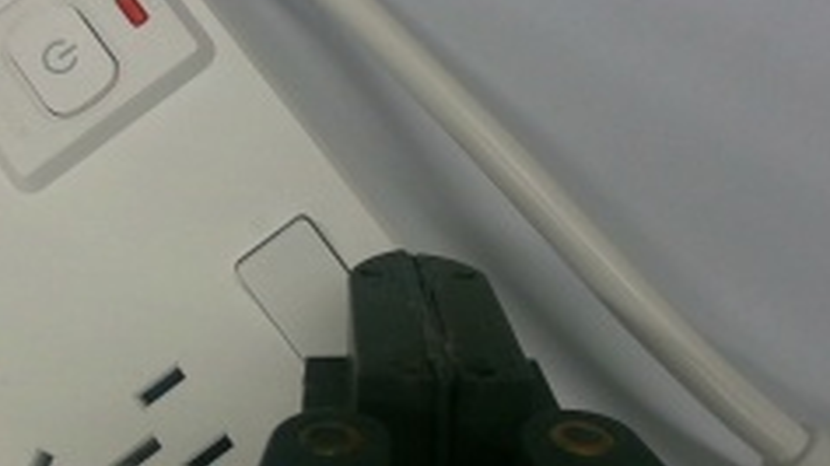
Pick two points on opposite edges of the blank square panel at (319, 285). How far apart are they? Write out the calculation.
Actual size ~ 1.4 cm
Endpoints: (273, 320), (346, 266)
Size in the image = sqrt((346 - 273)**2 + (320 - 266)**2) = 91 px
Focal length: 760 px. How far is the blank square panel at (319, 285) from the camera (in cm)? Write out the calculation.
Depth = focal length * actual size / size in the image = 760 * 1.4 / 91 = 11.7 cm
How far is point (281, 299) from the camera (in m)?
0.116
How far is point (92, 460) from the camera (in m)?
0.115
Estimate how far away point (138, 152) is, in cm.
12.1
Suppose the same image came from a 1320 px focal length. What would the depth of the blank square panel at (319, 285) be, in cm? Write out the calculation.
Depth = focal length * actual size / size in the image = 1320 * 1.4 / 91 = 20.3 cm
